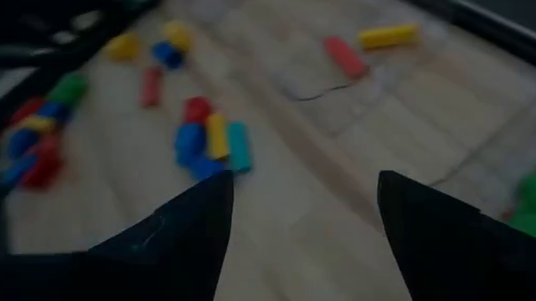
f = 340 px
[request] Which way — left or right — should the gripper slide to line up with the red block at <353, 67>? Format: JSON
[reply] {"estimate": "right"}
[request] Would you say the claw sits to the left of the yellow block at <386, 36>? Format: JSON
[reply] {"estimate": true}
